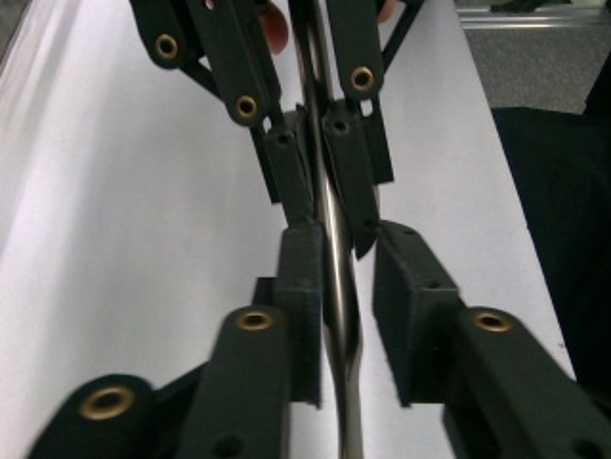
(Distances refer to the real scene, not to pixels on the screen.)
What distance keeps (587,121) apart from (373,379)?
11.06 inches

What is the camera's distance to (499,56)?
108.2 centimetres

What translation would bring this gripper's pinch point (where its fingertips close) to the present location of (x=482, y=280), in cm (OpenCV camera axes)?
(6.2, 1.4, 5.7)

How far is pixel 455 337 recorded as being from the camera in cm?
6.7

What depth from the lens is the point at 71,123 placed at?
0.704 ft

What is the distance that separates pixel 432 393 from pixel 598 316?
243mm

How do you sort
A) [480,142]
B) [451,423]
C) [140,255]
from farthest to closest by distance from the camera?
[480,142] > [140,255] > [451,423]

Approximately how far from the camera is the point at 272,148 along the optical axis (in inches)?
4.22

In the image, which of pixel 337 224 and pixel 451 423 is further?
pixel 337 224

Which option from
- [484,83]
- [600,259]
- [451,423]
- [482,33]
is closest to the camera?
[451,423]

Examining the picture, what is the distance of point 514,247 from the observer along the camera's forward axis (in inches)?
6.94

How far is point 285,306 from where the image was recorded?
2.80 inches

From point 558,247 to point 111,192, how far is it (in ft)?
0.878

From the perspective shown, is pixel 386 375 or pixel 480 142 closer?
pixel 386 375

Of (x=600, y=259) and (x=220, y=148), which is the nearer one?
(x=220, y=148)

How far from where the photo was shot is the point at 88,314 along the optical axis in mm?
169

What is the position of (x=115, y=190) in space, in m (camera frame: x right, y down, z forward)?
(-0.089, -0.018, 0.196)

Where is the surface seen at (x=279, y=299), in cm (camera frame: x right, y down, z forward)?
(-0.4, 1.2, 7.1)

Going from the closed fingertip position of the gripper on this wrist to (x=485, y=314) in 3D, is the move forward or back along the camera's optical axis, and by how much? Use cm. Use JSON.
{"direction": "back", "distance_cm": 4.5}

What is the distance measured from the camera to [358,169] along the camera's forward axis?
3.71 inches

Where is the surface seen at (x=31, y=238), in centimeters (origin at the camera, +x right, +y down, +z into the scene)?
(-12.2, 0.4, 18.5)

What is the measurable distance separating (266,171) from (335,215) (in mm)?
25

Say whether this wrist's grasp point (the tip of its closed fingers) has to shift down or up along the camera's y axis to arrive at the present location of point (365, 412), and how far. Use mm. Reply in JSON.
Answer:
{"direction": "down", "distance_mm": 59}

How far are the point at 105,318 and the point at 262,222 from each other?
0.075 meters

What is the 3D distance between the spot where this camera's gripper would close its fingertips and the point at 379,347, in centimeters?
6.2

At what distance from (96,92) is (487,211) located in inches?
8.23

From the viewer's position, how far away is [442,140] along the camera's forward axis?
20.3cm
